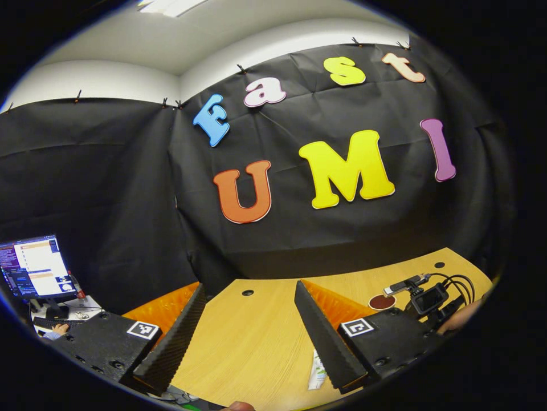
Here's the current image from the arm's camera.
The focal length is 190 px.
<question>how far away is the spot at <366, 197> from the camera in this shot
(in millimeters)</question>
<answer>630 mm</answer>
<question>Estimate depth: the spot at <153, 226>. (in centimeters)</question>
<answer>78.6 cm</answer>
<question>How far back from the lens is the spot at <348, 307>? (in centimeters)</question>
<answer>9.5 cm</answer>
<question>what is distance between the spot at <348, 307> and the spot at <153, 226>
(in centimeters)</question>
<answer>96.0 cm</answer>
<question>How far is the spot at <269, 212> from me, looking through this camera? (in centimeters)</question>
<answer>76.4 cm</answer>
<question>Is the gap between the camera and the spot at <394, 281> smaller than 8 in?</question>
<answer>no</answer>
